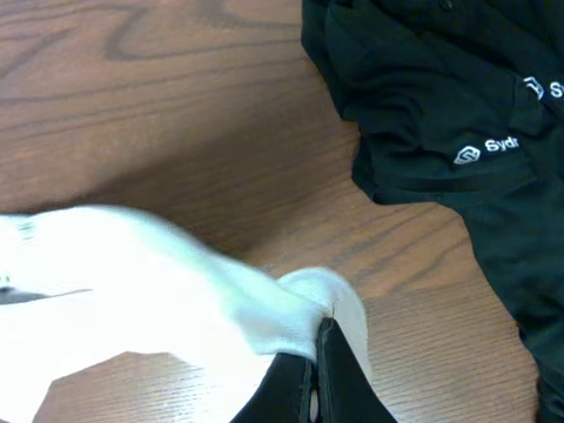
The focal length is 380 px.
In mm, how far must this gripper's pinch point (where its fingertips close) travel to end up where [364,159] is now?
227

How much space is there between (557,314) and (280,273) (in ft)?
0.707

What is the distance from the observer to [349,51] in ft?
0.933

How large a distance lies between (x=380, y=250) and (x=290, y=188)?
9.0 centimetres

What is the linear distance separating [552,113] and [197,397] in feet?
1.195

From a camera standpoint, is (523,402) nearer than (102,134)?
Yes

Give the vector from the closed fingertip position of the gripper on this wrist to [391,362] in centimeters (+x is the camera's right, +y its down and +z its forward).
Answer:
(8.2, 8.9, 20.9)

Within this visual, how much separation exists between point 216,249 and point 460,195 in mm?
203

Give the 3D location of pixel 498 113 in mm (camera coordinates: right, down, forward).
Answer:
(156, -71, 261)

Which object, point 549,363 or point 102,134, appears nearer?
point 549,363

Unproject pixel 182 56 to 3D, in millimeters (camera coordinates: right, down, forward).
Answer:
(-87, -136, 343)

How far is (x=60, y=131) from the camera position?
36.3 cm

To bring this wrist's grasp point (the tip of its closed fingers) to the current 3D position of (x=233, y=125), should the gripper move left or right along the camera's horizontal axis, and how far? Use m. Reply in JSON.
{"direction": "left", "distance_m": 0.049}

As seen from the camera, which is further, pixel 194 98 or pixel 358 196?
pixel 194 98

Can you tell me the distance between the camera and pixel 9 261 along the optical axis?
14.66 inches

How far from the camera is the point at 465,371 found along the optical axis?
0.961 ft

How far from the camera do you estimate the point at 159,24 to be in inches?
13.71

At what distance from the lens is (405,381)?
30.1 cm

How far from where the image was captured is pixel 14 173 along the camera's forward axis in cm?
37.0

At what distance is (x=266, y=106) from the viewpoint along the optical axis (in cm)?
32.9

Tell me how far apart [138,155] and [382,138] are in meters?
0.213

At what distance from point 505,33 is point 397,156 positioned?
12.6 centimetres

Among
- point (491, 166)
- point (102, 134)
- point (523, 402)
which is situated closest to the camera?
point (491, 166)

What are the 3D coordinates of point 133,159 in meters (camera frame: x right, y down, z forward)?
(-0.130, -0.046, 0.349)

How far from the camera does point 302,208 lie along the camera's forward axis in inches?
12.62

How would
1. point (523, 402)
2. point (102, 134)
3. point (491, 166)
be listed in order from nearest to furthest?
point (491, 166)
point (523, 402)
point (102, 134)

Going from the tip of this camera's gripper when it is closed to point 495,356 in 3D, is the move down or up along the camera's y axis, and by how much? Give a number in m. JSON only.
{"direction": "down", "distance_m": 0.081}
